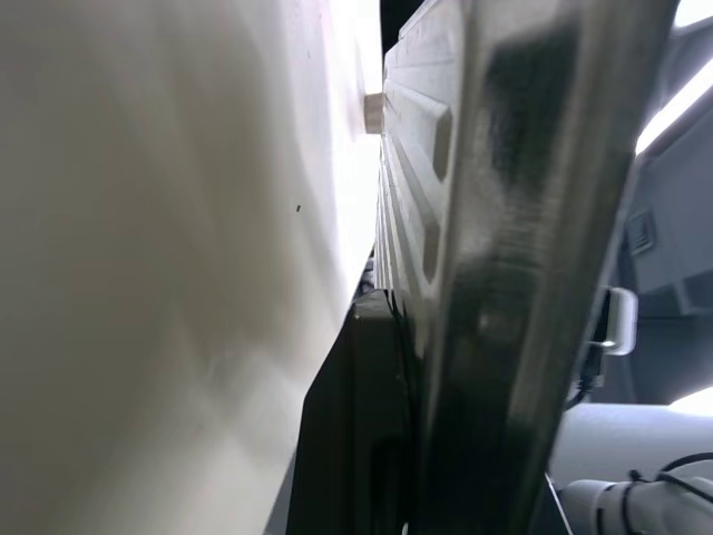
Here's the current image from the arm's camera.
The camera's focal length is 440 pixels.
> In three-dimensional space, how far apart are pixel (646, 41) and pixel (388, 350), in mm?
The distance from pixel (646, 41) to pixel (388, 350) is 49 mm.
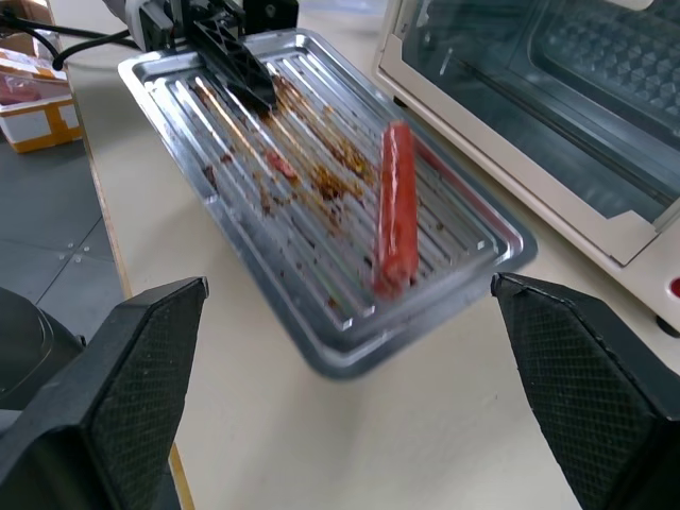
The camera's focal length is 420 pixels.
> In three-dimensional space, how far apart are pixel (556, 340) and pixel (471, 151), in mm?
The distance from pixel (556, 340) to pixel (471, 151) is 290 mm.
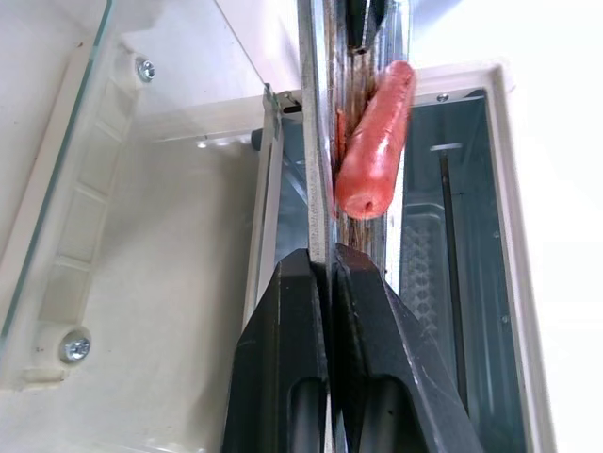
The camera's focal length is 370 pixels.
> In three-dimensional space, how far apart are pixel (351, 45) and pixel (98, 192), in mm?
The distance from pixel (351, 45) to pixel (98, 192) is 125 mm.
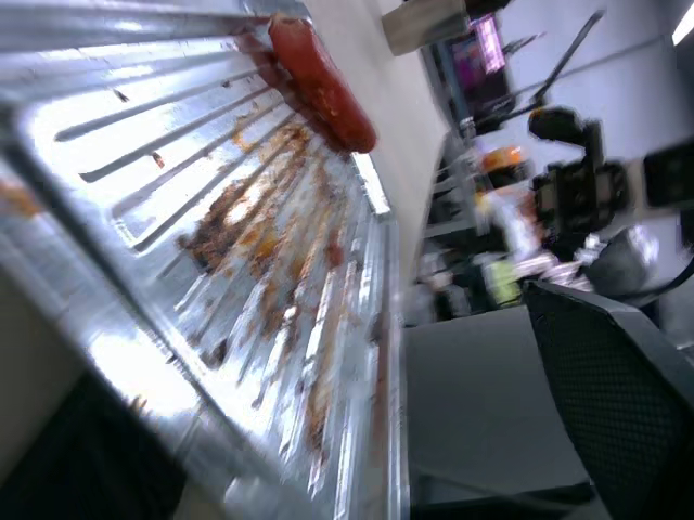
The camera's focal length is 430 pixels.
> In three-dimensional space, how far apart are pixel (596, 300) and pixel (51, 373), in mm?
The distance from pixel (596, 300) to pixel (51, 373) is 102 mm.
